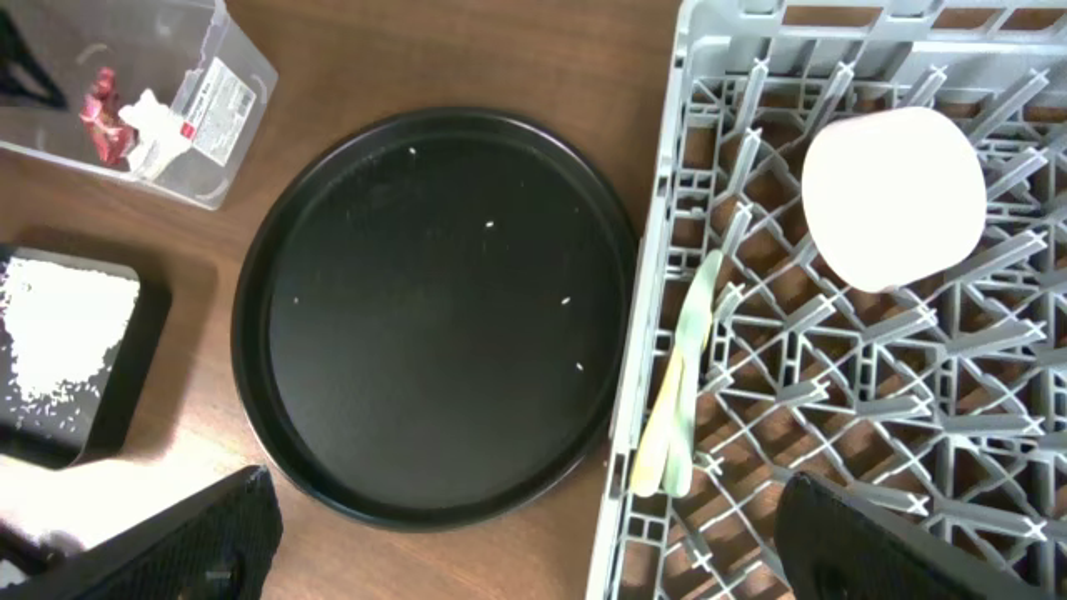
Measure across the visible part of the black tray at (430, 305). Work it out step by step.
True size ≈ 36.1 cm
Edges: (395, 527), (465, 108)
Size in the image = √((465 - 395)² + (527 - 108)²) = 425 px
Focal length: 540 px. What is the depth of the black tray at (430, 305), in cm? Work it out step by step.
Distance = focal length · true size / size in the image = 540 · 36.1 / 425 = 45.9 cm
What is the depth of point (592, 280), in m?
0.445
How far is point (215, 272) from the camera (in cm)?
52.5
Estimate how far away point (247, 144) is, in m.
0.545
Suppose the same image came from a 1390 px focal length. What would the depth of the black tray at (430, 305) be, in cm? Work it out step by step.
Distance = focal length · true size / size in the image = 1390 · 36.1 / 425 = 118.1 cm
